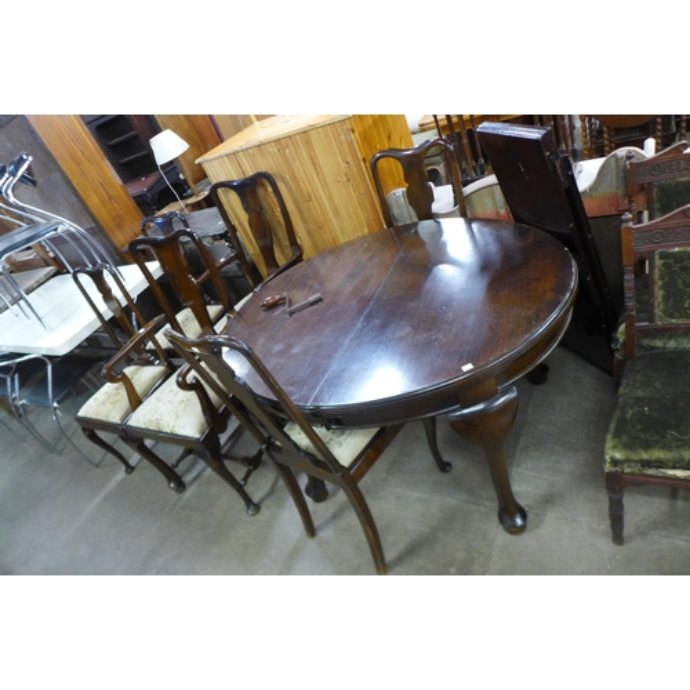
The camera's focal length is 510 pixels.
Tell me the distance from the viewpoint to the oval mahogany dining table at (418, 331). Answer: 58.6 inches
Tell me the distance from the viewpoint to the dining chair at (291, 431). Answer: 66.1 inches
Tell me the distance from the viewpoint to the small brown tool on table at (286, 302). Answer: 73.5 inches
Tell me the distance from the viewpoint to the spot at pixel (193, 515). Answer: 86.9 inches
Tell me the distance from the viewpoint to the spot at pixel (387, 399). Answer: 52.0 inches
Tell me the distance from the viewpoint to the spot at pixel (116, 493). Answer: 97.5 inches
